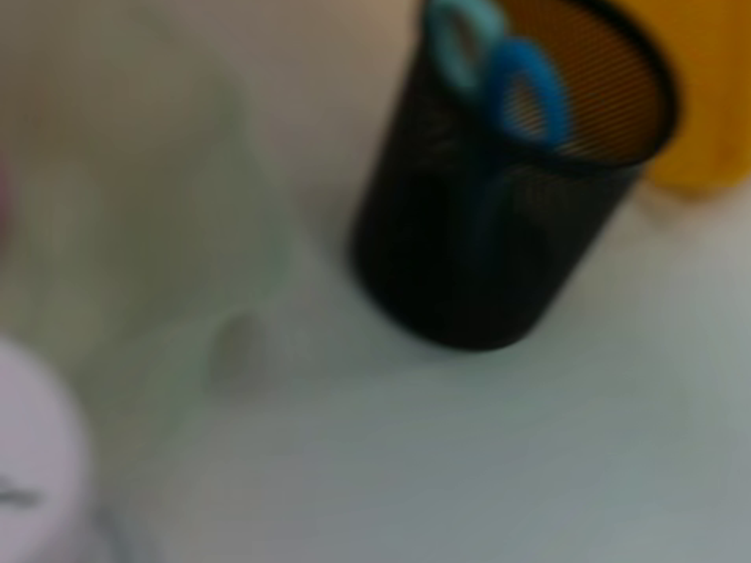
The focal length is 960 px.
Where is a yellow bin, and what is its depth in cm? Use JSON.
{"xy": [726, 49], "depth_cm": 34.7}
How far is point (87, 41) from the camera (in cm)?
32.5
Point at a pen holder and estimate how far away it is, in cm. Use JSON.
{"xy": [480, 217], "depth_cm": 28.1}
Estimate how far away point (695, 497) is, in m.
0.353
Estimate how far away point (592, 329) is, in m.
0.378
